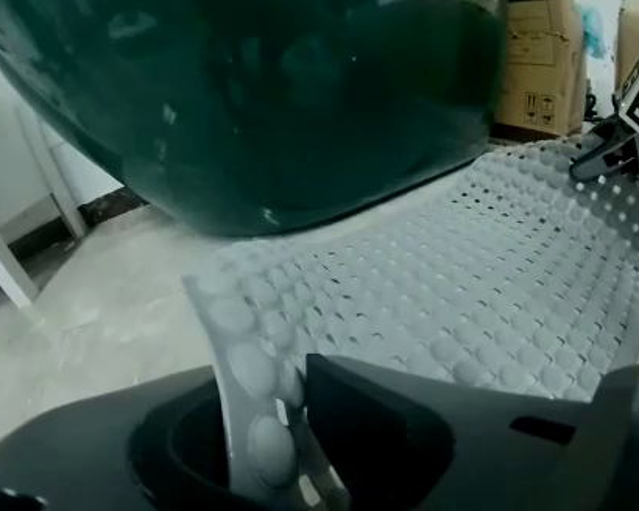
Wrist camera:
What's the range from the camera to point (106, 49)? 4.6 in
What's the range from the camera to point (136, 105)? 6.9 in
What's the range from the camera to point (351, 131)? 11.7 in
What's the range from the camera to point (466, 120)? 16.7 in
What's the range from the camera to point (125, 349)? 8.9 in
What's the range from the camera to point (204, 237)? 17.0 in
